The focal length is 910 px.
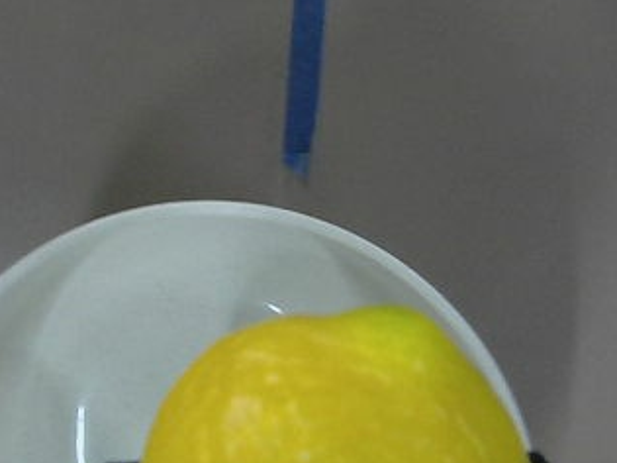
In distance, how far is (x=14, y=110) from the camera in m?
0.273

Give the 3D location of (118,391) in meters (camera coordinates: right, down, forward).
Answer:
(-0.058, 0.048, 0.276)

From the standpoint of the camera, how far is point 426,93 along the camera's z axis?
280 millimetres

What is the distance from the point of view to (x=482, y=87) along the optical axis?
281mm

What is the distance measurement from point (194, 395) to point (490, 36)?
0.180m

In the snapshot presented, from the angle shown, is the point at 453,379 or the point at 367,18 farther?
the point at 367,18

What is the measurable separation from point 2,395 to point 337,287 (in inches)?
4.03

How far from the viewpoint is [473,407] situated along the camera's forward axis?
0.137 m

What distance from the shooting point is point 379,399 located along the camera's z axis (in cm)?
13.1

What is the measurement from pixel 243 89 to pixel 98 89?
0.044 meters

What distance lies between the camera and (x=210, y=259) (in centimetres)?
27.1

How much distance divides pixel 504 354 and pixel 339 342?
0.164 metres

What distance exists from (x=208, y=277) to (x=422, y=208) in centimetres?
6.9

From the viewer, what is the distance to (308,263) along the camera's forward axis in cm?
27.4

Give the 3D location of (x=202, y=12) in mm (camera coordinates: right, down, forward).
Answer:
(-32, -67, 273)

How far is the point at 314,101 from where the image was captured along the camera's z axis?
0.278 meters

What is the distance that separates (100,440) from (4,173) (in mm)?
86

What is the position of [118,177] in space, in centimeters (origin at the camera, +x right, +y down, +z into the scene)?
(-5.9, -1.7, 27.8)

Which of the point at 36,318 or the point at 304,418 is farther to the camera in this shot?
the point at 36,318

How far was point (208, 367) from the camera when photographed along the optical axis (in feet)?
0.459

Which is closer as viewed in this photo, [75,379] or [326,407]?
[326,407]
